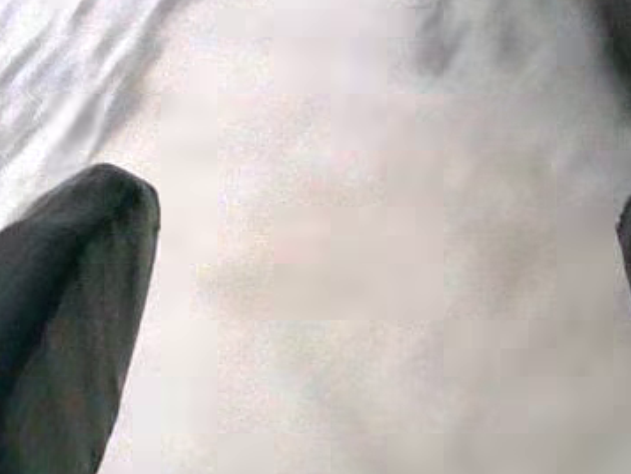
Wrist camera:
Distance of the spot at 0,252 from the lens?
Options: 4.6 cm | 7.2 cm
7.2 cm

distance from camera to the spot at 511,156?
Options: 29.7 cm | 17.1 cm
29.7 cm

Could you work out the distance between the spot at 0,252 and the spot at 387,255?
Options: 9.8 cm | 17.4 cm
17.4 cm

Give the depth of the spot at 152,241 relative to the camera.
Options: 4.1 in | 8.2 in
4.1 in

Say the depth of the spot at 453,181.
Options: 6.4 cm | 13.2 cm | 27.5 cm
27.5 cm

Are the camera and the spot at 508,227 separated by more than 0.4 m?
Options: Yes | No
No

